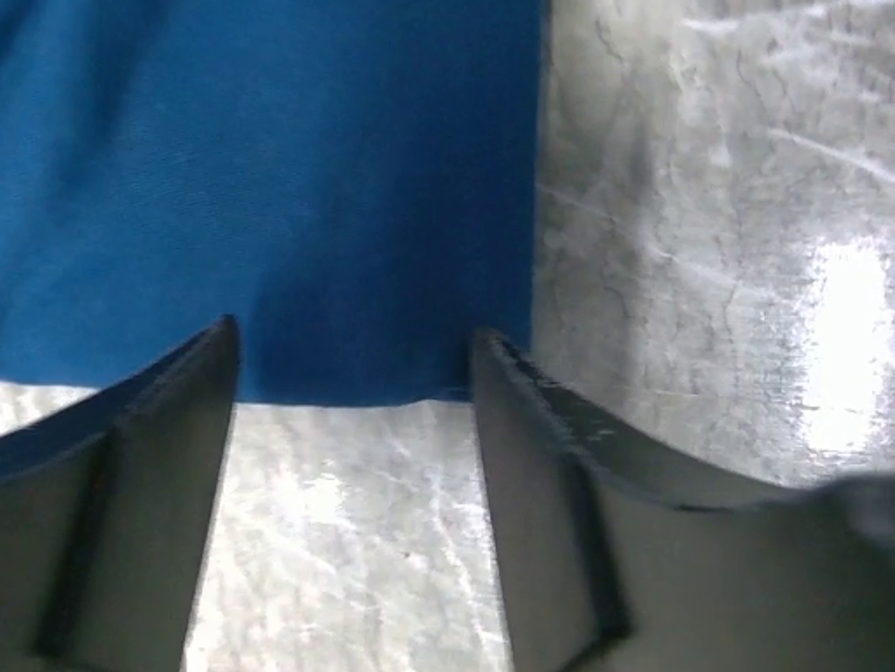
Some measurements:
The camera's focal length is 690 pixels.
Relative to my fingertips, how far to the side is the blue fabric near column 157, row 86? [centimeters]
Should be 4.8 cm to the left.
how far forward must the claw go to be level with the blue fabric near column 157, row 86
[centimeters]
5.3 cm ahead.
